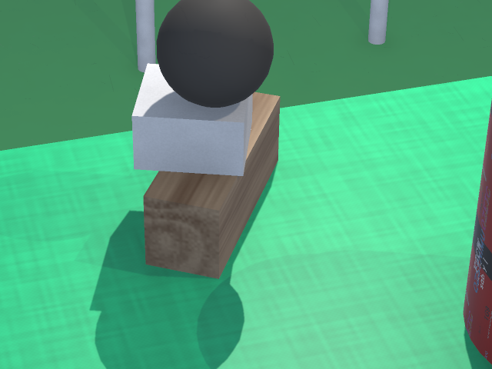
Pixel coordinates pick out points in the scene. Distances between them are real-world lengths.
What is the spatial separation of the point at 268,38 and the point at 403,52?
1.75 m

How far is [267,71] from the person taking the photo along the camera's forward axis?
19.77 inches

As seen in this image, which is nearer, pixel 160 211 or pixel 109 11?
pixel 160 211

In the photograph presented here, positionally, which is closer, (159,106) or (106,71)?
(159,106)

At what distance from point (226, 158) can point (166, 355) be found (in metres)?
0.08

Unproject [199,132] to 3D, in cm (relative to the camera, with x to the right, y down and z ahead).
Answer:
(-1.7, -1.9, 50.9)

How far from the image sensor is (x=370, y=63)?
86.22 inches

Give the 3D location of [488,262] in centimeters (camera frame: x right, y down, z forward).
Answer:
(8.0, 2.6, 45.9)

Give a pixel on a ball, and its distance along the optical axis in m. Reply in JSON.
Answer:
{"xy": [214, 51], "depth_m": 0.484}

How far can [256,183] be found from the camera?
551 mm

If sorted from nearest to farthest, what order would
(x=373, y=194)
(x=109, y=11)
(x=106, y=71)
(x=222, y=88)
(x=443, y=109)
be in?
(x=222, y=88), (x=373, y=194), (x=443, y=109), (x=106, y=71), (x=109, y=11)

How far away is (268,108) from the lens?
1.831 ft

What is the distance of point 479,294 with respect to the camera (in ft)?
1.54

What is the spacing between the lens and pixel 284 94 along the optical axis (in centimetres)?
210.8

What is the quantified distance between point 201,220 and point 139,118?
44 mm

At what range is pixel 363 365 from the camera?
18.93 inches

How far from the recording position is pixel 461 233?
54.4 cm

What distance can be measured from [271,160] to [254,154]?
0.03 m
